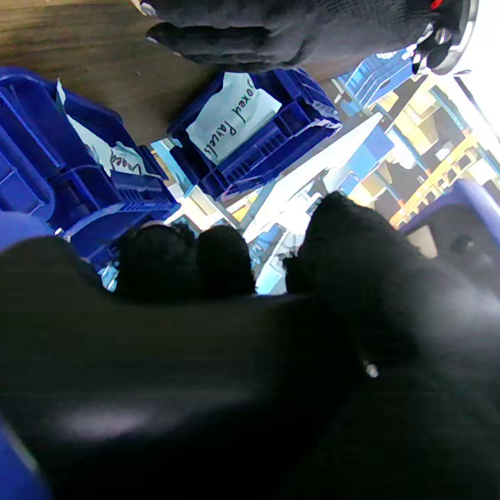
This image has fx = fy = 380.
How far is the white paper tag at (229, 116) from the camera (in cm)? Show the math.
True span ≈ 12.2 cm
Opposite edges: (200, 150), (256, 87)
Span in the image = √((256 − 200)² + (150 − 87)²) = 84 px
Distance = focal length × true span / span in the image = 380 × 12.2 / 84 = 55.2 cm
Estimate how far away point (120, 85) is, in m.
0.43
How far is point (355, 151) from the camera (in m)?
1.01
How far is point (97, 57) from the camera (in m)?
0.36
